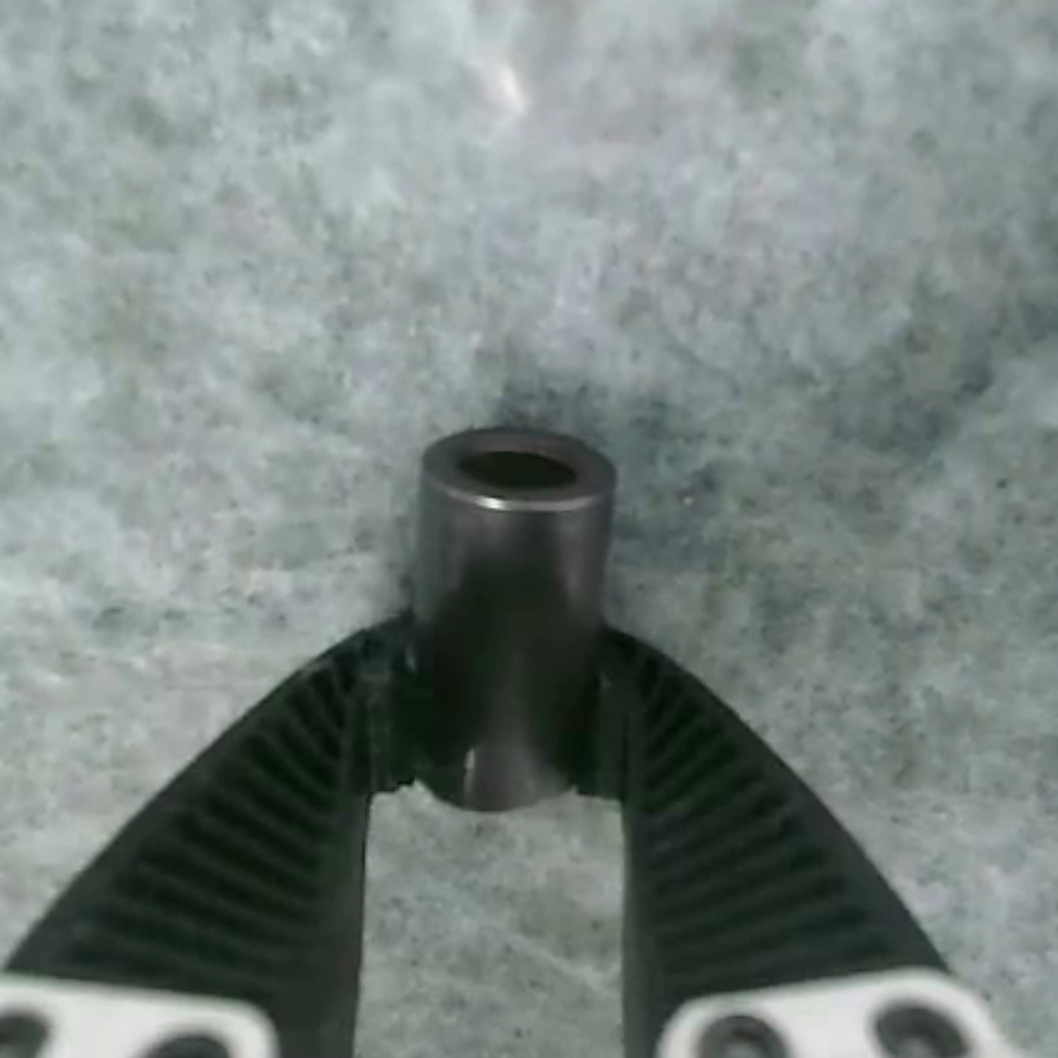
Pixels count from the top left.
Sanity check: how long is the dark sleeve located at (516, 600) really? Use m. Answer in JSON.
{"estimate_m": 0.039}
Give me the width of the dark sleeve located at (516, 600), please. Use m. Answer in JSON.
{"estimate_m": 0.018}
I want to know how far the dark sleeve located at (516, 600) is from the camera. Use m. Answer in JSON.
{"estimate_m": 0.103}
